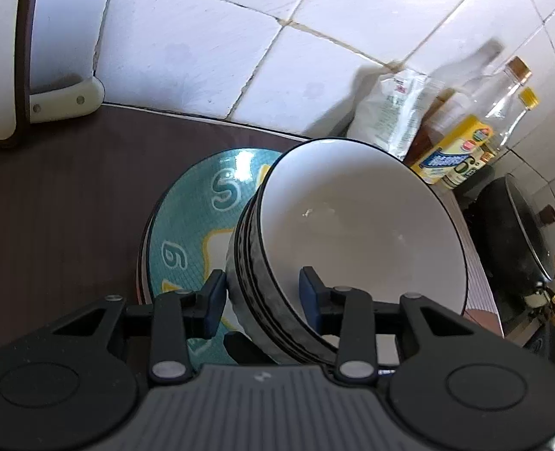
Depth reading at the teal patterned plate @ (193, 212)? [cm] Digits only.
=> 21.9
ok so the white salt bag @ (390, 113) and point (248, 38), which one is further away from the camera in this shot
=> white salt bag @ (390, 113)
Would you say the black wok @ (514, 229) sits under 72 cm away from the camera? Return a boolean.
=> True
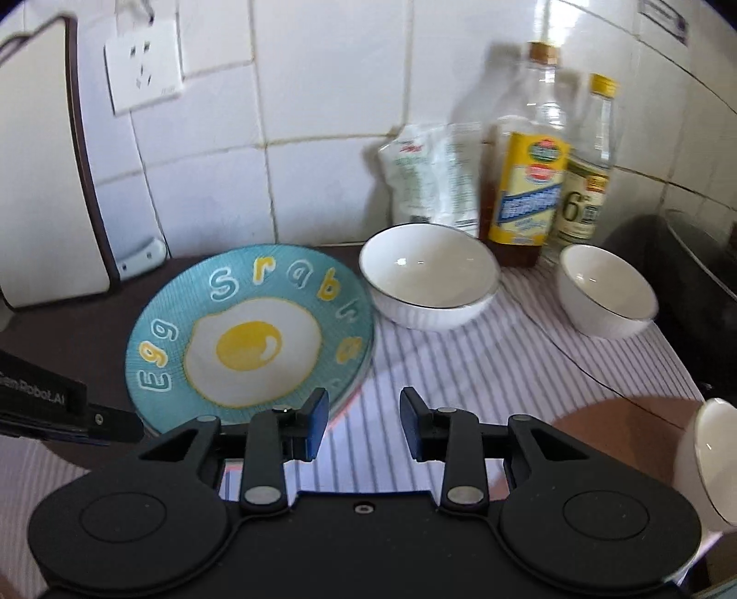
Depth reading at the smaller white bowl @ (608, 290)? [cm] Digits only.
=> 32.5
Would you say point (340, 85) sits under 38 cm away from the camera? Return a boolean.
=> True
